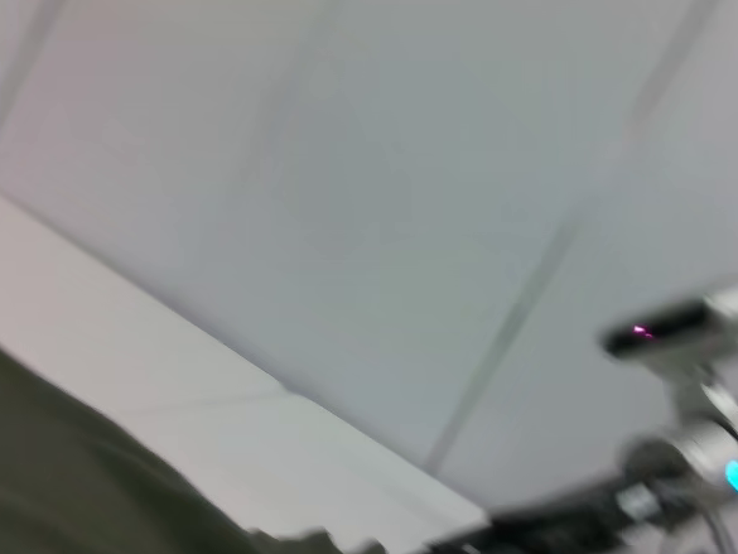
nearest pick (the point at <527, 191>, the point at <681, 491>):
the point at <681, 491>
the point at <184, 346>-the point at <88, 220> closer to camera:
the point at <184, 346>
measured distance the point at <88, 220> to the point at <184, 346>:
28.4 cm
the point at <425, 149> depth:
85.5 cm
